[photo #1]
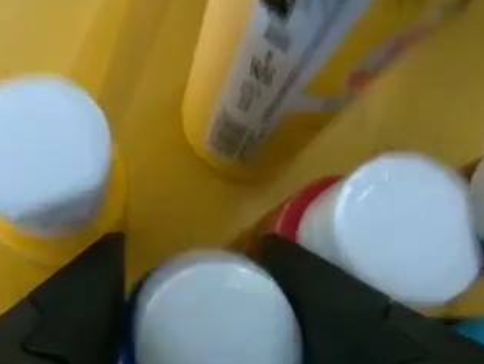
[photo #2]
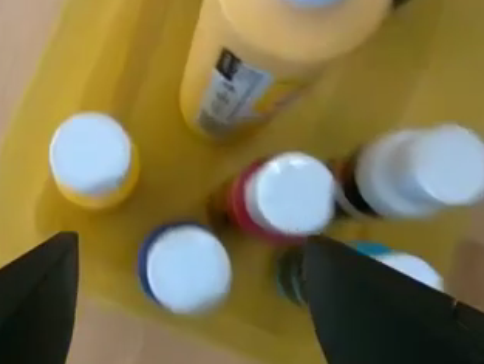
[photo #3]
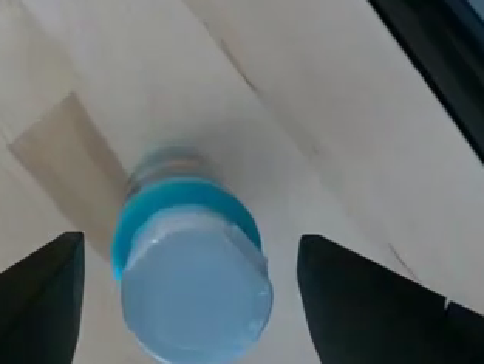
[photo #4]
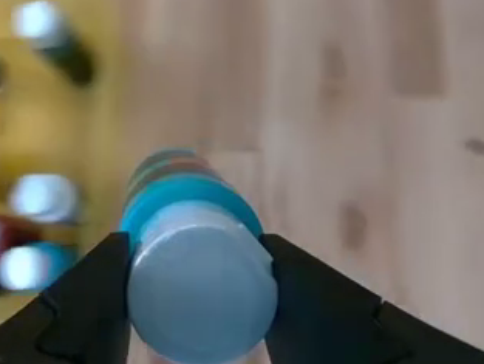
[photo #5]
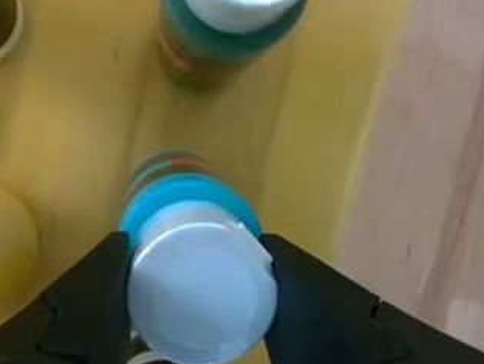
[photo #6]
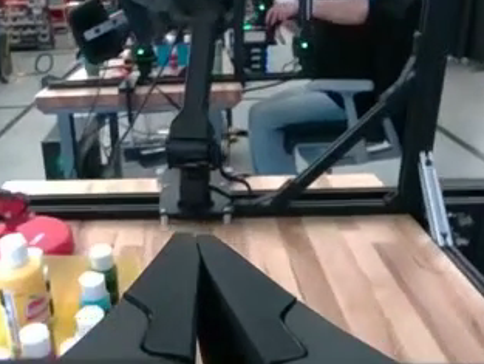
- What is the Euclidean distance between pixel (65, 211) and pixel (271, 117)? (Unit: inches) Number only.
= 66.5
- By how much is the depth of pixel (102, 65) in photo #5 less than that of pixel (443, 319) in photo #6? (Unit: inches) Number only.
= 18.8
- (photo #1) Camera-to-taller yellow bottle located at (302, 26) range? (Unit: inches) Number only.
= 3.7
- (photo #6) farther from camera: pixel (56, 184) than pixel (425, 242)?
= yes
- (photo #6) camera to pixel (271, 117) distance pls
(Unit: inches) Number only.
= 96.4
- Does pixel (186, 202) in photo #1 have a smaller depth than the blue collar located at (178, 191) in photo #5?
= no
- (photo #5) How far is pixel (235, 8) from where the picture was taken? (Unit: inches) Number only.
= 3.5
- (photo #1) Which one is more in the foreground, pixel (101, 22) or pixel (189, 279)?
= pixel (189, 279)
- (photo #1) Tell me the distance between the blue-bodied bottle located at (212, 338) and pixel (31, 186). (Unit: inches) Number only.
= 1.5
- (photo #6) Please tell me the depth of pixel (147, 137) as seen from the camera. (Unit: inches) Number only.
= 122.9
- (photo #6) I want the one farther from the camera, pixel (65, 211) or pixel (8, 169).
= pixel (8, 169)
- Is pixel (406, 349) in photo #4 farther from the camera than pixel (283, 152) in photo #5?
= no
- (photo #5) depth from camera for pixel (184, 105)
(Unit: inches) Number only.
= 7.2
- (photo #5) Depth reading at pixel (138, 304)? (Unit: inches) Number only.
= 3.5
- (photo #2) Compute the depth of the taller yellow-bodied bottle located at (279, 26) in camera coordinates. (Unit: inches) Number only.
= 5.3
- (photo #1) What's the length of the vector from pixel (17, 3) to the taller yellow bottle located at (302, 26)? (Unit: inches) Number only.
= 5.8
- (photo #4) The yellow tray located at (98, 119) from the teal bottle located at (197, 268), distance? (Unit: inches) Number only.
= 13.9
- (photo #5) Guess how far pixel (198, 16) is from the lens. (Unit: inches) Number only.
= 3.9
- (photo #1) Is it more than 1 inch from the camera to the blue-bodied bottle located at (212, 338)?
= yes
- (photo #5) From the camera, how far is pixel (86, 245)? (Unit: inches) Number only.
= 7.1
